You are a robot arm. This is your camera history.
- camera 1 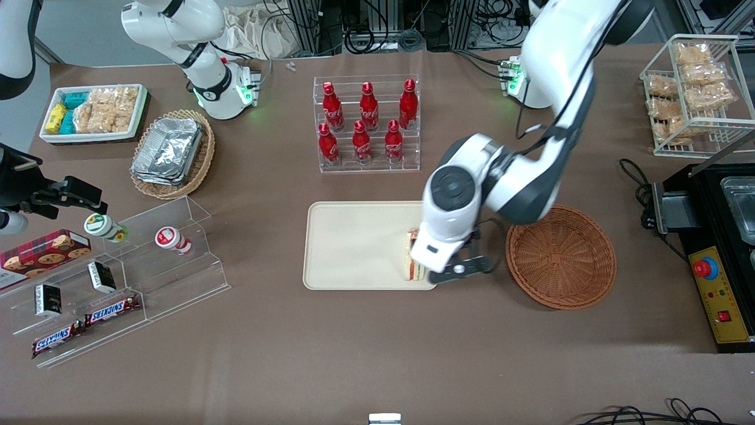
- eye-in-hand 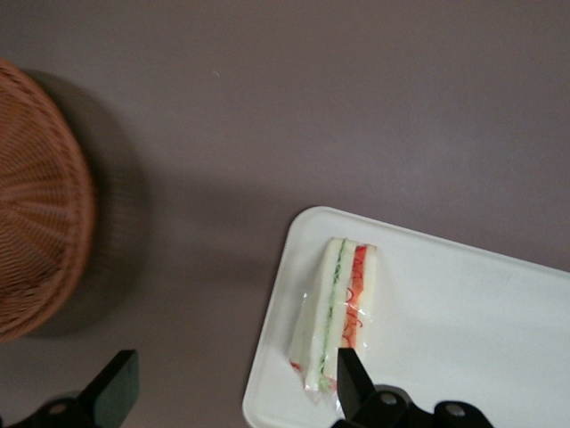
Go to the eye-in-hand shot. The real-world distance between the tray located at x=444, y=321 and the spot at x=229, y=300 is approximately 0.23 m.
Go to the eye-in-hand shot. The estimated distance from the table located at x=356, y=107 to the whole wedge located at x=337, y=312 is 0.20 m.
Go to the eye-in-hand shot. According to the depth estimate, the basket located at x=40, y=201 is 0.36 m from the camera.
